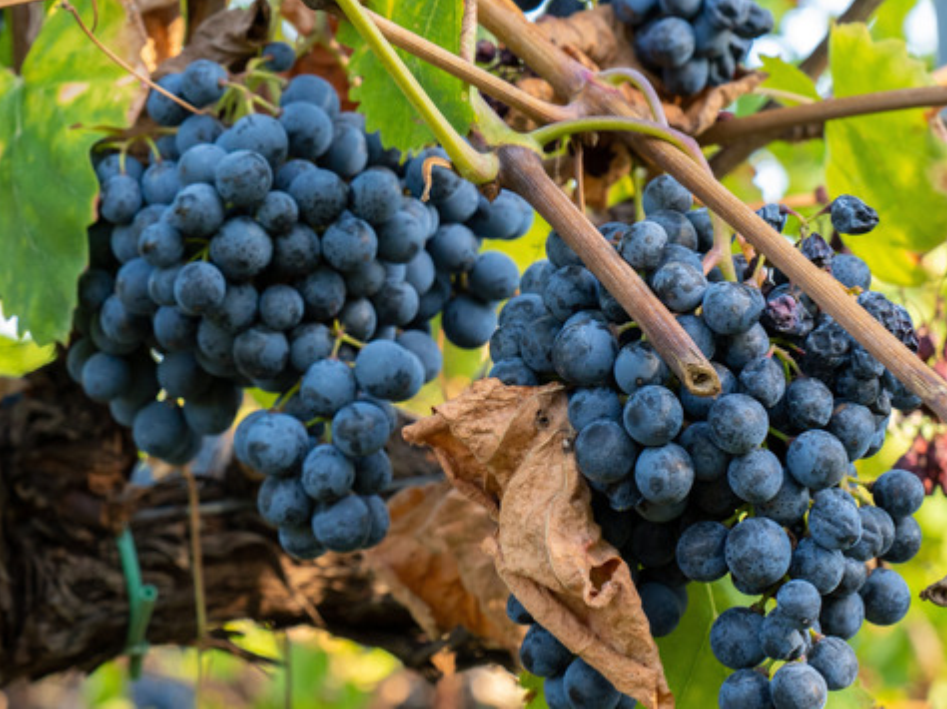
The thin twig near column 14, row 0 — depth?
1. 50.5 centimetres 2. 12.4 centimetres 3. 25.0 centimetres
1
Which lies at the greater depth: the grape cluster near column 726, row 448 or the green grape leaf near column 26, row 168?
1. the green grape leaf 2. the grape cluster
1
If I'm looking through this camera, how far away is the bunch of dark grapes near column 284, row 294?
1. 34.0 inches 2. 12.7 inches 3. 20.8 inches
3
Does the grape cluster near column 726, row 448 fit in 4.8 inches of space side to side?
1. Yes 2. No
1
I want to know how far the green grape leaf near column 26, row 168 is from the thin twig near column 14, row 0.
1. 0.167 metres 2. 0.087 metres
2
